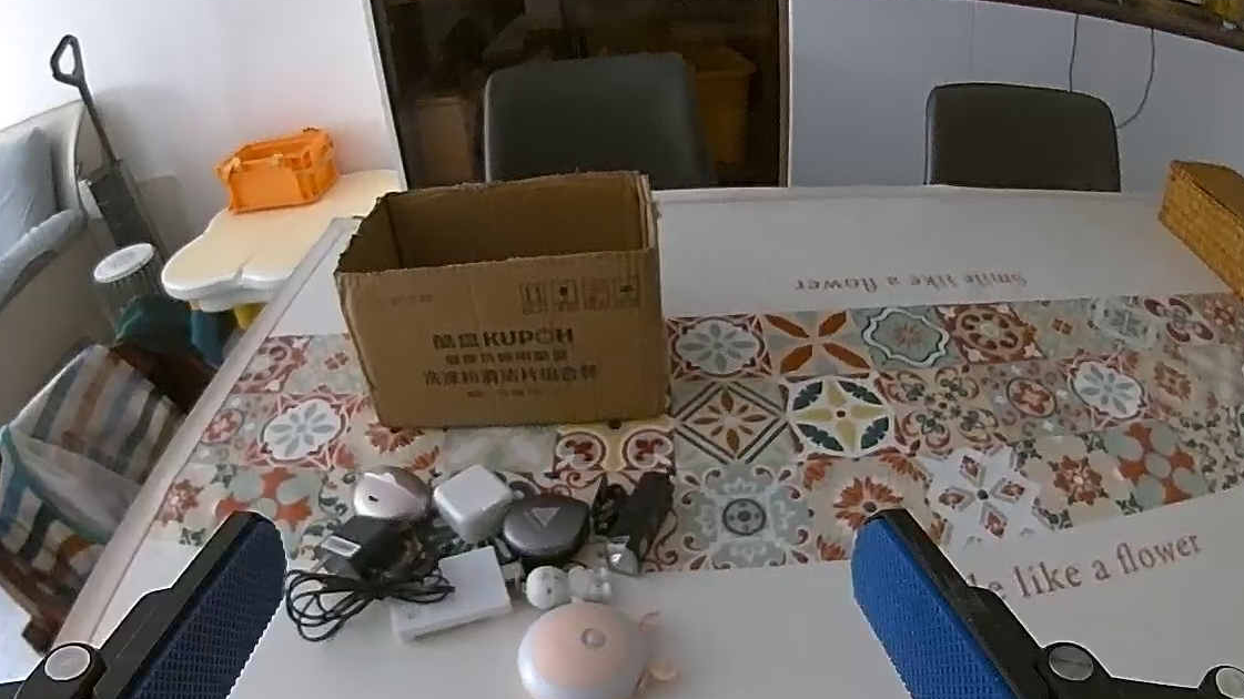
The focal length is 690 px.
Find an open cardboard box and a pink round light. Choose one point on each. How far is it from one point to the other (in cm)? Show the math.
Open cardboard box: at (507, 302), depth ≈ 48.1 cm
Pink round light: at (586, 658), depth ≈ 33.7 cm
Offset across the image ≈ 20.2 cm
Depth offset = 48.1 - 33.7 = 14.4 cm
Distance = √(offset across the image² + depth offset²) = √(20.2² + 14.4²) = 24.8 cm
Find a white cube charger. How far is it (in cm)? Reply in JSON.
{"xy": [472, 499], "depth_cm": 44.8}
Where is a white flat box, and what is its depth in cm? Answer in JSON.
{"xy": [452, 599], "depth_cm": 39.7}
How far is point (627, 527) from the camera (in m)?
0.420
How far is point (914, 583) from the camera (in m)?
0.086
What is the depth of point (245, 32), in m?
1.674
